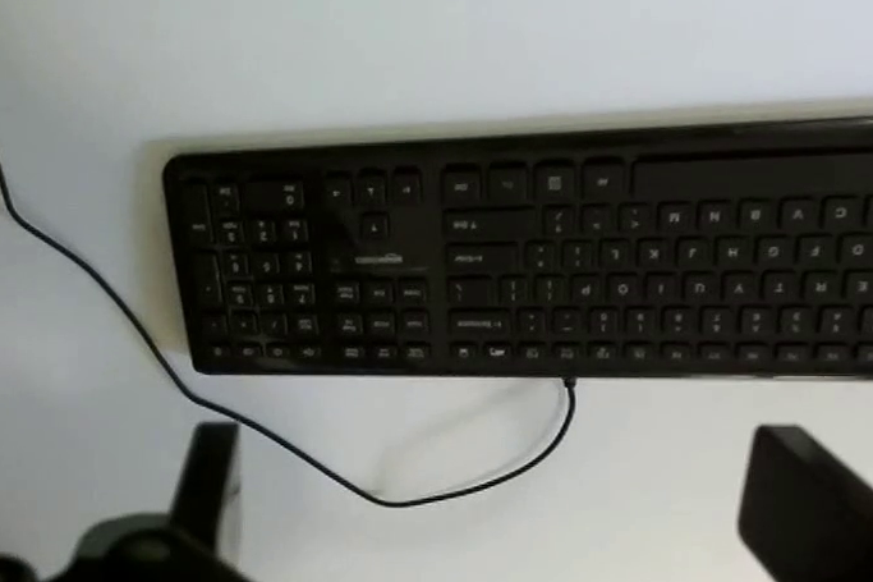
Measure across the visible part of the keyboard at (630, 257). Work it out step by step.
True span: about 13.2 cm
Endpoints: (625, 130), (635, 374)
Span in the image = sqrt((635 - 625)^2 + (374 - 130)^2) = 244 px
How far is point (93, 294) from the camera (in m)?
0.60
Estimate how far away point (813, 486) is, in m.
0.14
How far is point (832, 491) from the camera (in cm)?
13.4
